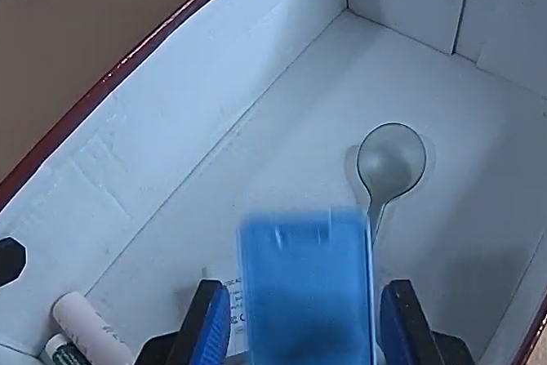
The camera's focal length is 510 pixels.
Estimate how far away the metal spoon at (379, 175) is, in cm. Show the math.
True size ≈ 3.2 cm
Edges: (355, 157), (404, 194)
Size in the image = √((404 − 355)² + (194 − 157)²) = 61 px
Depth = focal length × true size / size in the image = 510 × 3.2 / 61 = 26.8 cm
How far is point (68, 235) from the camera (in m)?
0.217
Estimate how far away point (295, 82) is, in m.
0.311
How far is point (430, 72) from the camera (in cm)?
30.8
